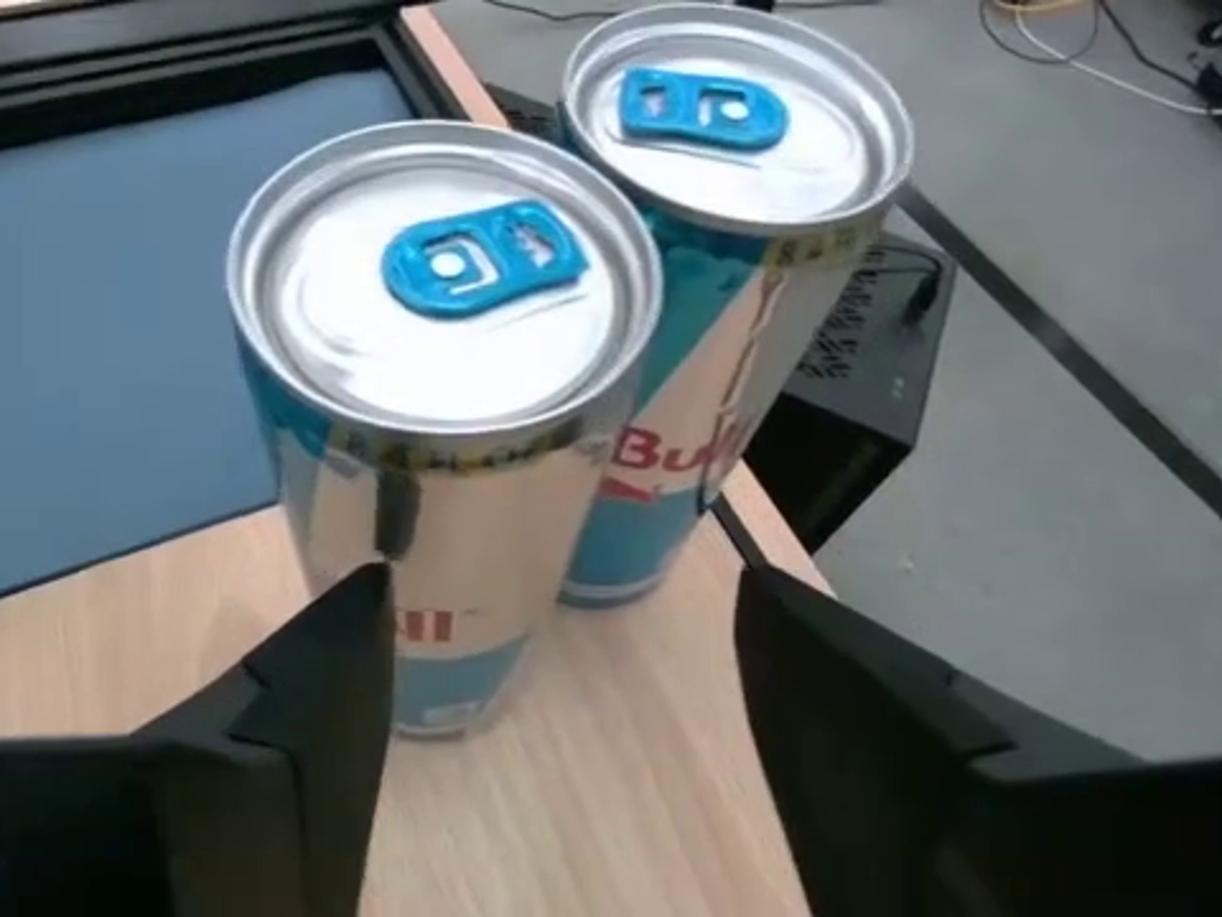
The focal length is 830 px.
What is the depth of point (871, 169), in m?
0.12
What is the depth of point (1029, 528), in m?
1.30
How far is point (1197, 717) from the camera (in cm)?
114.9
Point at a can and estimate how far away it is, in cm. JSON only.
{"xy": [444, 268], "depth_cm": 10.5}
